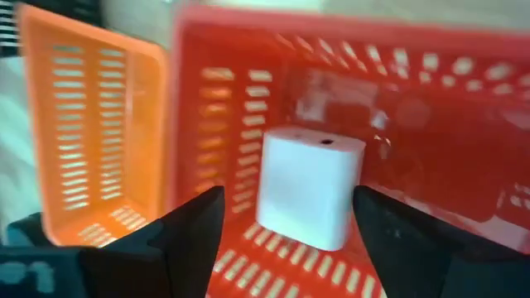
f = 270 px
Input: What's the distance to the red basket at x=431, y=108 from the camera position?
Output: The red basket at x=431, y=108 has a depth from the camera of 4.2 inches.
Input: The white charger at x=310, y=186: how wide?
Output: The true width of the white charger at x=310, y=186 is 1.5 inches.
